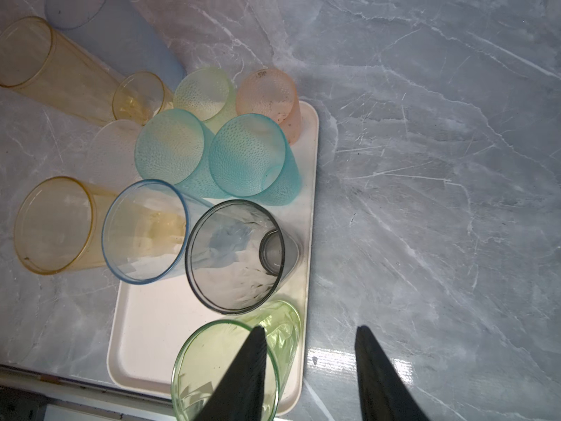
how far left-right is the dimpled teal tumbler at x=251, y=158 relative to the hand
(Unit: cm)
5.8 cm to the left.
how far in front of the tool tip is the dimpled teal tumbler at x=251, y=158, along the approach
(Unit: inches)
Roughly 6.3 in.
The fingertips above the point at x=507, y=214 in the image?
No.
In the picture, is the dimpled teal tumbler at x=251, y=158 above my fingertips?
Yes.
